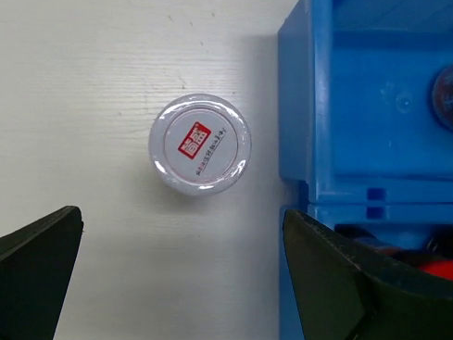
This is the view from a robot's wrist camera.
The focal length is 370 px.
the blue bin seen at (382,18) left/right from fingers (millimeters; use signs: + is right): 154
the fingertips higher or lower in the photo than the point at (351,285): higher
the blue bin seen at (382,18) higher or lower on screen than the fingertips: higher
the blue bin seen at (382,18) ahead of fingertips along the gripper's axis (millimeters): 197
